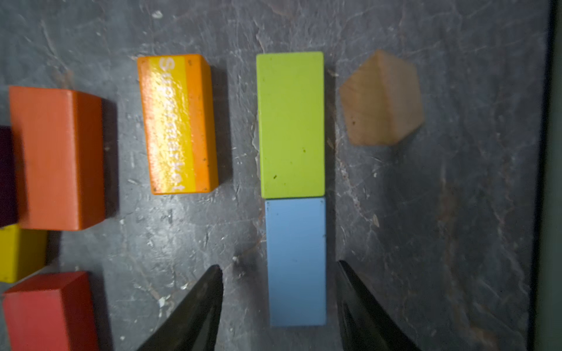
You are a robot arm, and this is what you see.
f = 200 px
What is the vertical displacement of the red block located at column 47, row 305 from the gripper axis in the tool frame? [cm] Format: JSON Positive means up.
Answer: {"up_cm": -0.9}
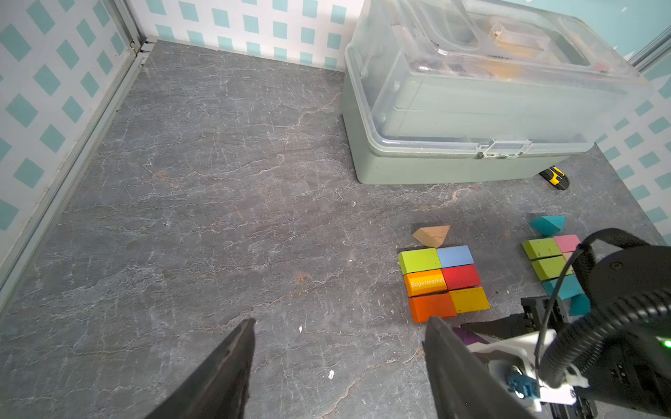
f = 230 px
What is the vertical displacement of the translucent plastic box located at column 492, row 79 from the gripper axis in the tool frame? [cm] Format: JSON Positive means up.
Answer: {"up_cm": 8.5}
